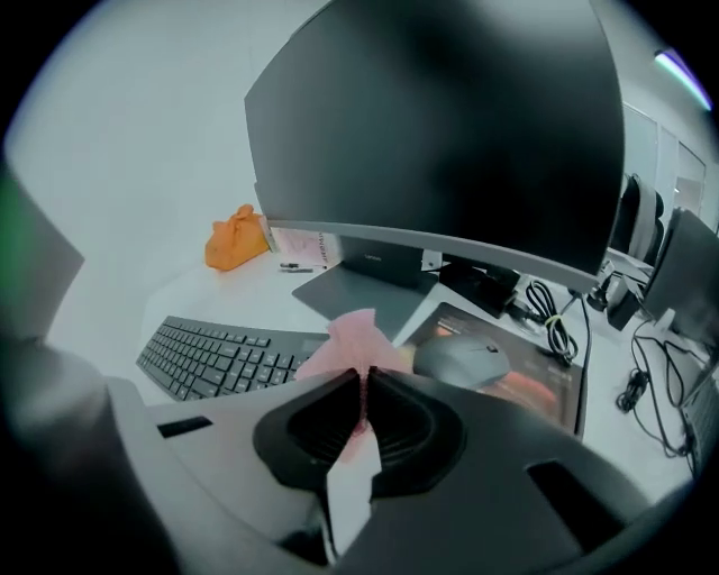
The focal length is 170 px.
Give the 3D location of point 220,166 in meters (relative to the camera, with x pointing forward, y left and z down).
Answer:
(0.585, 0.692, -0.578)

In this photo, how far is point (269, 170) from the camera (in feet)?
0.88

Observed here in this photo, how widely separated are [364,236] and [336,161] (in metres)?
0.10

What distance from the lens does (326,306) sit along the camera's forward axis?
272 millimetres

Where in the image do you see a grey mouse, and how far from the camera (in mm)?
[466, 359], 138 mm

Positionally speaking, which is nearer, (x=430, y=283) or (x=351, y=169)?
(x=351, y=169)

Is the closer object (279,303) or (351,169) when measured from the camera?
(351,169)

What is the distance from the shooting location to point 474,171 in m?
0.10

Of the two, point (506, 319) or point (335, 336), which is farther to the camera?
point (506, 319)

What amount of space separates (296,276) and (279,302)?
95 mm

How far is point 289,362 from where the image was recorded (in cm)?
17.1

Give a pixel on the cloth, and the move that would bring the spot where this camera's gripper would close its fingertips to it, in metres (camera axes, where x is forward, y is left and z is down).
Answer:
(353, 339), offset (0.001, -0.001, -0.017)

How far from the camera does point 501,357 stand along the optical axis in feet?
0.47

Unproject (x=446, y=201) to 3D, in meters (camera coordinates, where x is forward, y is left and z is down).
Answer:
(0.122, -0.068, -0.068)

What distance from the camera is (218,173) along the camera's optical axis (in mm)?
588

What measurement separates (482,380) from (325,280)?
0.30 metres

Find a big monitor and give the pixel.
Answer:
[448, 134]

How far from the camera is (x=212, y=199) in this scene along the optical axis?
60.7 cm

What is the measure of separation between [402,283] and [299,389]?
0.789ft

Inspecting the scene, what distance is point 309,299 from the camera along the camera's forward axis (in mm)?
292
